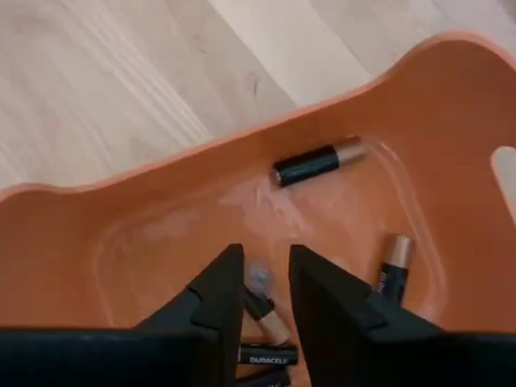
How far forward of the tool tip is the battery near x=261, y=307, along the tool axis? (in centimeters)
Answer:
4.7
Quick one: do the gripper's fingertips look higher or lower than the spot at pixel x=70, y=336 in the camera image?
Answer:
higher
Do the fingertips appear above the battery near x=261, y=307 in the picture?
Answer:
yes
